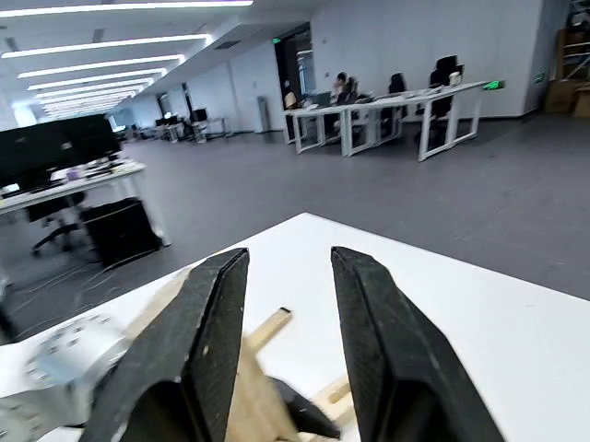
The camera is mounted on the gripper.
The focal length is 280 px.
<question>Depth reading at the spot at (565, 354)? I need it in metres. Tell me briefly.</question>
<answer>Roughly 0.291 m.</answer>
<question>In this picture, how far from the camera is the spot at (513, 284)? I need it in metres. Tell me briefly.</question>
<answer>The camera is 0.392 m from the spot at (513, 284).</answer>
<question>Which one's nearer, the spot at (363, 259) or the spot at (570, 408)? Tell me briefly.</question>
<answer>Going with the spot at (363, 259).</answer>
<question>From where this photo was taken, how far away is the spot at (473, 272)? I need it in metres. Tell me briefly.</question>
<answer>Around 0.427 m.</answer>
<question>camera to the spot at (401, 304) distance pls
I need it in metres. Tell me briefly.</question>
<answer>0.065 m, roughly.</answer>
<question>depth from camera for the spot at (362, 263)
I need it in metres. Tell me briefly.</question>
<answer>Around 0.077 m.</answer>
